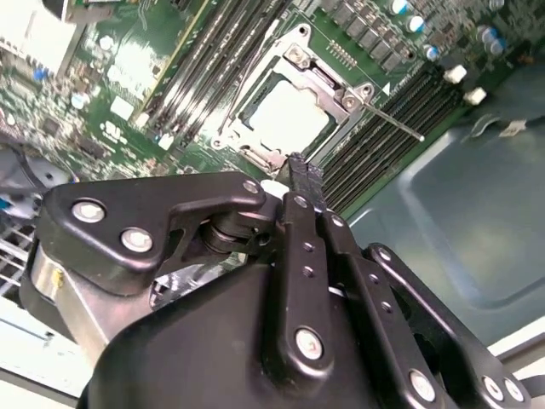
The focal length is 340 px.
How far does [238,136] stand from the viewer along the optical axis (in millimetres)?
236

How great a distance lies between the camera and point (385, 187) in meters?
0.258

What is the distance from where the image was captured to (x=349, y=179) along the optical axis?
0.254 metres

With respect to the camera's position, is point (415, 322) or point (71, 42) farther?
point (71, 42)

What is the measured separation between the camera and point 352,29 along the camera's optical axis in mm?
198

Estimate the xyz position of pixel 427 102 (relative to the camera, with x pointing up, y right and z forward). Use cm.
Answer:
(6.6, 10.4, 22.3)

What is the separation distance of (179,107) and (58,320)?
6.94 inches

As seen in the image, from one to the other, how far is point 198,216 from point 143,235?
24mm

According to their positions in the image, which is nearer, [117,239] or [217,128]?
[117,239]

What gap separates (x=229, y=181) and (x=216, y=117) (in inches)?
5.36

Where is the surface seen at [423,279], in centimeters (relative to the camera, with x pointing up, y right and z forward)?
(-4.2, 8.2, 18.1)

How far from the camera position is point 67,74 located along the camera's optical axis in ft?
0.733

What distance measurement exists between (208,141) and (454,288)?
0.180 m

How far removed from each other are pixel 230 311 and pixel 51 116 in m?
0.240

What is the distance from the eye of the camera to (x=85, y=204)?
2.85 inches

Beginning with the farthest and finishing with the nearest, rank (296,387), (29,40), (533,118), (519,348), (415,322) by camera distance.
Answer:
(29,40) → (533,118) → (519,348) → (415,322) → (296,387)

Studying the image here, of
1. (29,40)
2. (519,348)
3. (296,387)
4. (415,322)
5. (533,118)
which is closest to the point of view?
(296,387)

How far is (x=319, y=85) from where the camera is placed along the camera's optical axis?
21.4cm

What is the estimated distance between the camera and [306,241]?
0.095m

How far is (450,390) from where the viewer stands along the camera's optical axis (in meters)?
0.082

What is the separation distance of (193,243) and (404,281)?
0.068m

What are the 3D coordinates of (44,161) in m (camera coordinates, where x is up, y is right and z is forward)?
(0.032, -0.177, 0.262)

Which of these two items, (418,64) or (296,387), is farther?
(418,64)
